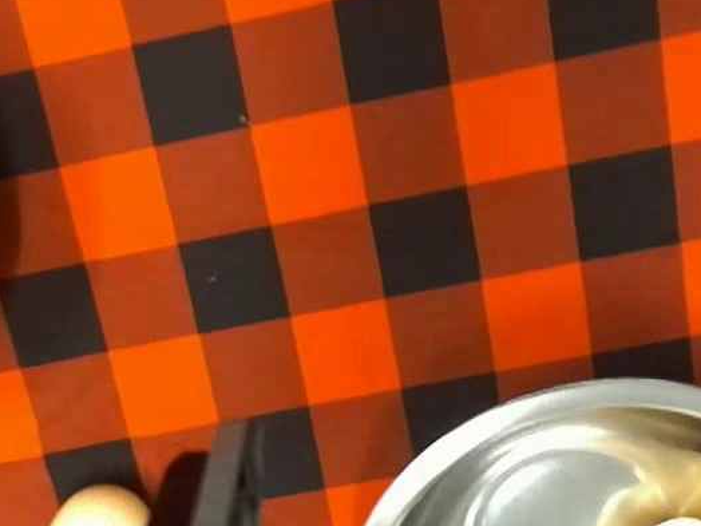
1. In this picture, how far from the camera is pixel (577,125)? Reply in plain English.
The distance from the camera to pixel (577,125) is 15.6 inches.
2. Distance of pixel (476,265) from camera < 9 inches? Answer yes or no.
No
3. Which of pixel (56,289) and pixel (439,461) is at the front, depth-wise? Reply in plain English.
Looking at pixel (56,289) and pixel (439,461), what sits nearer the lens is pixel (439,461).
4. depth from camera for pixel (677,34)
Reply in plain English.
The estimated depth of pixel (677,34) from the camera is 15.3 inches.
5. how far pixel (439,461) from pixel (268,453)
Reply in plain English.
The distance separating pixel (439,461) and pixel (268,453) is roughly 4.3 inches.
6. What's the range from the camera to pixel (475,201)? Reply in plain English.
Measured from the camera, pixel (475,201) is 15.9 inches away.
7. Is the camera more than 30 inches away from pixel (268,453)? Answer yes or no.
No
